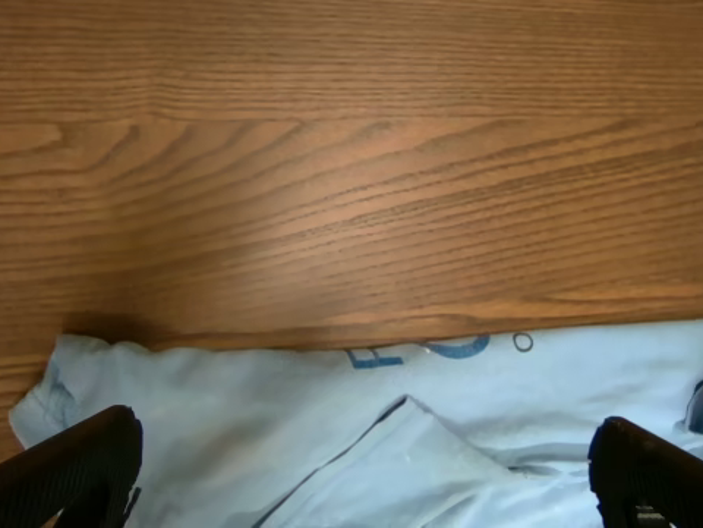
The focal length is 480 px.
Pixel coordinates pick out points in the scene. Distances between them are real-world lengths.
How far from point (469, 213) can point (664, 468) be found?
0.815 ft

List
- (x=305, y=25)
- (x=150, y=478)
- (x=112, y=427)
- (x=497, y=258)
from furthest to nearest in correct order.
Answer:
1. (x=497, y=258)
2. (x=305, y=25)
3. (x=150, y=478)
4. (x=112, y=427)

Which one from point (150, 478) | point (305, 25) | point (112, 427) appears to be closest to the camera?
point (112, 427)

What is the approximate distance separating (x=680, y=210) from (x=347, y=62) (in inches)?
10.44

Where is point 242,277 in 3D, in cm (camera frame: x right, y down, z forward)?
(-6.4, 0.8, 28.2)

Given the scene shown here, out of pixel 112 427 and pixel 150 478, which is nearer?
pixel 112 427

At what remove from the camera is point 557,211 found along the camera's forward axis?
32.2cm

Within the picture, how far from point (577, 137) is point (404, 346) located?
188 mm

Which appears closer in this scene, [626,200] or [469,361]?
[469,361]

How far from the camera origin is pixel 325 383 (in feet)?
0.920

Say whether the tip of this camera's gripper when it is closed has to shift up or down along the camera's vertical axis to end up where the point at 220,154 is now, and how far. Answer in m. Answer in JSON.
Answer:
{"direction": "up", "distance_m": 0.097}

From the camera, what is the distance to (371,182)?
29.6 cm

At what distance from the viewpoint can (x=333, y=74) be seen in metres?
0.291

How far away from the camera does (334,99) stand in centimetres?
29.1

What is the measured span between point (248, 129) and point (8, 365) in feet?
0.600

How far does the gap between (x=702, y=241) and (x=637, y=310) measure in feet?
0.253

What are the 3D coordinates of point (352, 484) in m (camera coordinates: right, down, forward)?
(0.001, 0.131, 0.281)

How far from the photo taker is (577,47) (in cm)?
32.3

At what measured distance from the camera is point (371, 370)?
0.289 meters

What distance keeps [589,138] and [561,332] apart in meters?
0.136

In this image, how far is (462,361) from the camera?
11.88 inches

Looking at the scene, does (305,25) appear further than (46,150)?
Yes

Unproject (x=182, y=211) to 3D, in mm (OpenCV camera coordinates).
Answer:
(-96, -30, 275)

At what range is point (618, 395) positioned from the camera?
0.322m

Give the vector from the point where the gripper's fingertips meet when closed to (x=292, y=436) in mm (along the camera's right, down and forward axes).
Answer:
(-37, 65, 181)

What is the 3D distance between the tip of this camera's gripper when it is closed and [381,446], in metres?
0.206

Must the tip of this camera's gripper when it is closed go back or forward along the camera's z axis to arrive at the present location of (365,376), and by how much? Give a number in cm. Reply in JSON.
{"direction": "forward", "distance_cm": 19.2}
